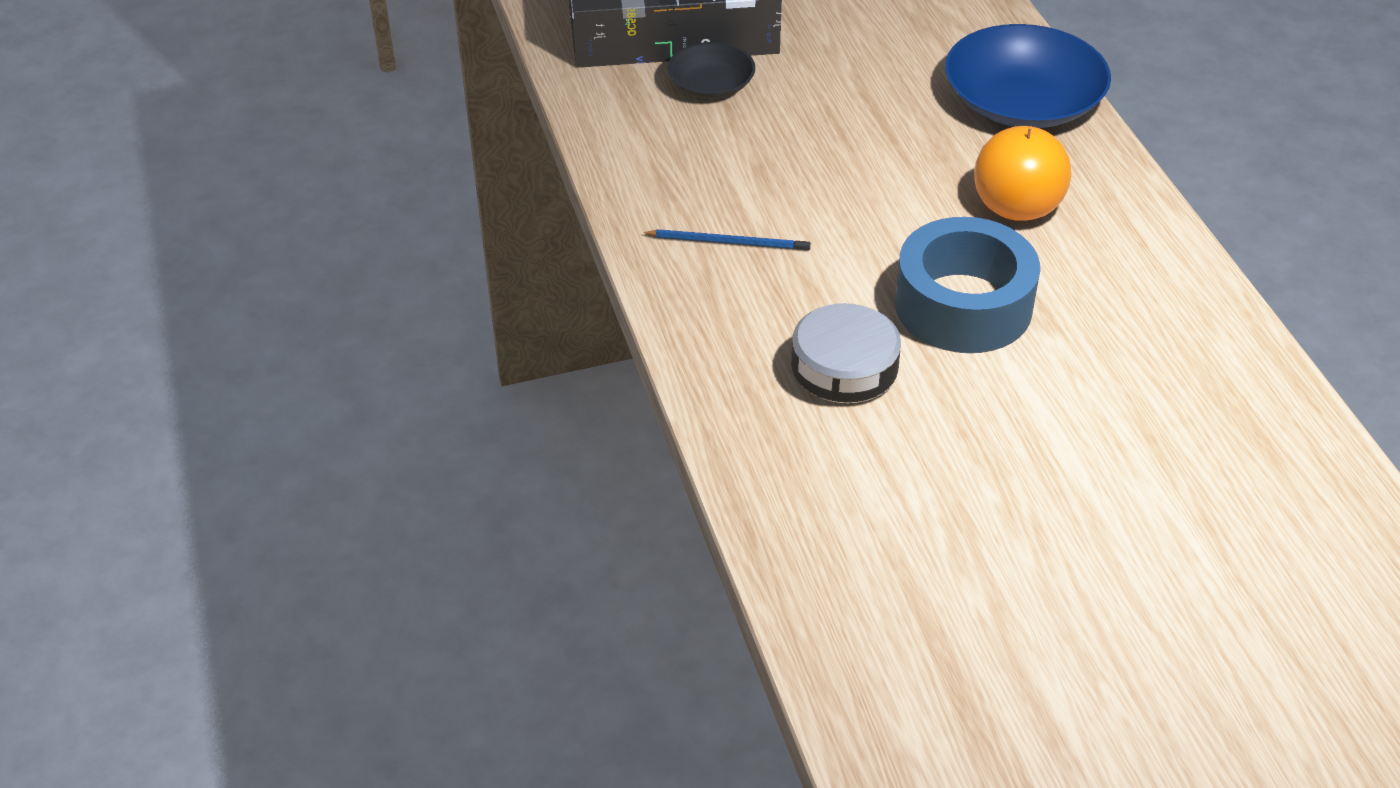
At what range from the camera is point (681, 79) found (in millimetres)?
1649

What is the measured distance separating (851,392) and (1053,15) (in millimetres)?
1984

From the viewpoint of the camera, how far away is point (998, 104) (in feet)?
5.335

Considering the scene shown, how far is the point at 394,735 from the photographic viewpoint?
2.079 metres

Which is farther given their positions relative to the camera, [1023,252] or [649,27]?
[649,27]

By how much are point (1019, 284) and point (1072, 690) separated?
357 millimetres

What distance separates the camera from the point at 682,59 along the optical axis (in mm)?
1660

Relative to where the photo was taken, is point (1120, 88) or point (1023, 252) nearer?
point (1023, 252)

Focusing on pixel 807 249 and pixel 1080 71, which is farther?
pixel 1080 71

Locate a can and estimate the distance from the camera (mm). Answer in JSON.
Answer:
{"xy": [845, 353], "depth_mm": 1350}

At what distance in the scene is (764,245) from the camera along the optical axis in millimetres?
1488

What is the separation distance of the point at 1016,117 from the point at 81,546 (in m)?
1.384

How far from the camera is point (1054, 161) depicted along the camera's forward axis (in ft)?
4.810

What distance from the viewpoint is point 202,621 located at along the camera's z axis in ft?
7.211

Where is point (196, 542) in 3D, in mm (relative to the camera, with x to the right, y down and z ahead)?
(-660, 195, 2288)

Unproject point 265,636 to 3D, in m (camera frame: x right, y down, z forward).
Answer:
(-0.543, 0.303, 2.181)

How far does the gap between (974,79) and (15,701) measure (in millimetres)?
1360

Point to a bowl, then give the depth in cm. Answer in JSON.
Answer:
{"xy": [711, 69], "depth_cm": 166.7}

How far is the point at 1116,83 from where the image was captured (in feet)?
9.820
